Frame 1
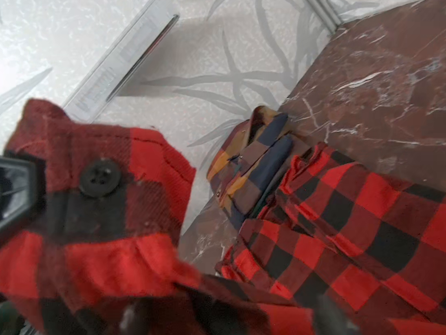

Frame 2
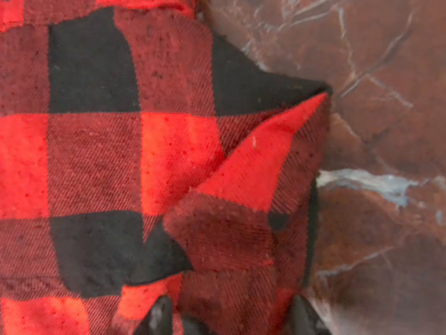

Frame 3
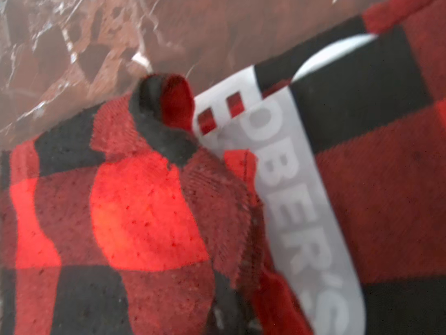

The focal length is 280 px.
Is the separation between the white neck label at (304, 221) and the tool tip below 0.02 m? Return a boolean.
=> false
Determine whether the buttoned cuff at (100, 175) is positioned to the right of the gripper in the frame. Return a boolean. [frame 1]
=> false
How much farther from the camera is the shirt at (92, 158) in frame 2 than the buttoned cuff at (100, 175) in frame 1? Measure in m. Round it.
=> 0.02 m
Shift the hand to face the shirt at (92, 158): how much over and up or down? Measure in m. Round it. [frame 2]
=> left by 0.05 m and up by 0.03 m
